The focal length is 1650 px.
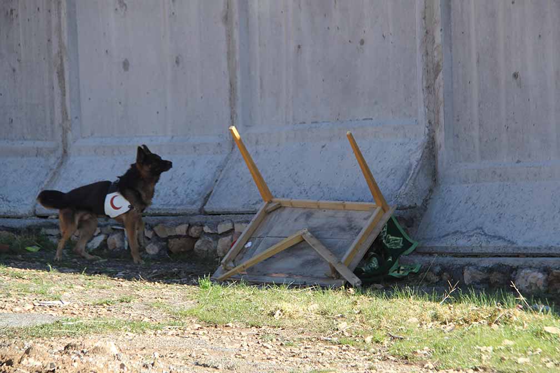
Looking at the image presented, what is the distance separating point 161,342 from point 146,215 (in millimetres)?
8445

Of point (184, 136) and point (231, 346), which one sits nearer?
point (231, 346)

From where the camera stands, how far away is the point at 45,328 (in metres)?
11.0

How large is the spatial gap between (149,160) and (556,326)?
8.01 m

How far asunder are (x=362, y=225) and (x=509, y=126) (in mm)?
1841

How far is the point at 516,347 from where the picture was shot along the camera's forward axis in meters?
9.55

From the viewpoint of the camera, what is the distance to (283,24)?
18.3 m

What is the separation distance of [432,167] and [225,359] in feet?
22.8

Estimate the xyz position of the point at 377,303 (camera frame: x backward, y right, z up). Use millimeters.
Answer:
(-12500, 739, -891)

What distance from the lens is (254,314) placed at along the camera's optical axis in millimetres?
12086

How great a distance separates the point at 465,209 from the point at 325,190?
1973 millimetres

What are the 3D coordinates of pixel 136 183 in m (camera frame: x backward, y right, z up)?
(-17.78, -1.54, 0.03)

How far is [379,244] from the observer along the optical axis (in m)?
15.0

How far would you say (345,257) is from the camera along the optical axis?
1408 cm

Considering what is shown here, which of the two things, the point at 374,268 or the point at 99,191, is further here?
the point at 99,191

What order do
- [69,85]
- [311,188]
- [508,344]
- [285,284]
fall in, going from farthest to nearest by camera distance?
1. [69,85]
2. [311,188]
3. [285,284]
4. [508,344]

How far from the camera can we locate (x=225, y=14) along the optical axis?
19078 millimetres

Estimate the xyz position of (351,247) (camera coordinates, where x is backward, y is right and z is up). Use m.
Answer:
(-14.17, 0.62, -0.52)

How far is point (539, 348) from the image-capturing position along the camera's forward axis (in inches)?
372

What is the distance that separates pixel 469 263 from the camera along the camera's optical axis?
47.5ft

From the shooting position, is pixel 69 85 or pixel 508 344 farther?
pixel 69 85

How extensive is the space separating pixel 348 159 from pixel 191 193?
2.39m

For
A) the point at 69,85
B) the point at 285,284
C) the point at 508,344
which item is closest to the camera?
the point at 508,344
